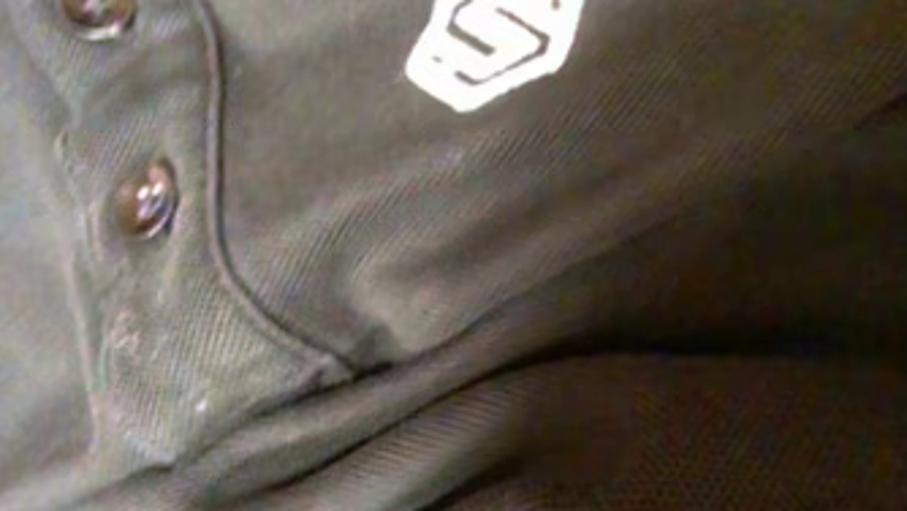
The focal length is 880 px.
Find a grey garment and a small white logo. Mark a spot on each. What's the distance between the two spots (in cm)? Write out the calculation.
Grey garment: at (902, 311), depth ≈ 10.8 cm
Small white logo: at (503, 23), depth ≈ 11.1 cm
Gap in the image plane ≈ 6.1 cm
Depth gap = 11.1 - 10.8 = 0.3 cm
Total distance = sqrt(gap in the image plane^2 + depth gap^2) = sqrt(6.1^2 + 0.3^2) = 6.1 cm
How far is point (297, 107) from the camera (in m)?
0.12
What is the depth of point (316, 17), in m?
0.12
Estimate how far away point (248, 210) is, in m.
0.12
